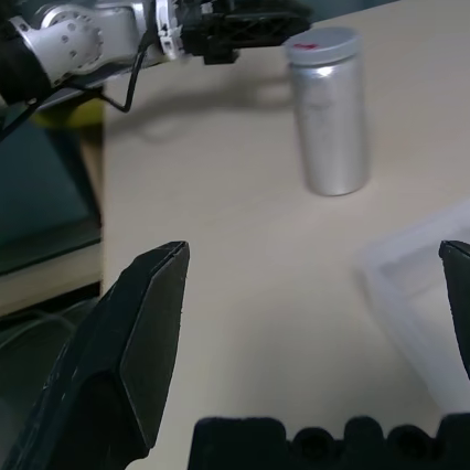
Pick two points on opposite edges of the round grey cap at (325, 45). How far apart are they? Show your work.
Actual size ~ 5.0 cm
Opposite edges: (285, 51), (361, 40)
Apparent size = sqrt((361 - 285)**2 + (51 - 40)**2) = 77 px
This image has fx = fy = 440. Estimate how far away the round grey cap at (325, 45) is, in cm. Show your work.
Distance = focal length * actual size / apparent size = 440 * 5.0 / 77 = 28.6 cm
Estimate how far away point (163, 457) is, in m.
0.195
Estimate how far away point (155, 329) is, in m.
0.094
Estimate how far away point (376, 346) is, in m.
0.220
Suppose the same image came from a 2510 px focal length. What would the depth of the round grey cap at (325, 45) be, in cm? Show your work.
Distance = focal length * actual size / apparent size = 2510 * 5.0 / 77 = 163.0 cm
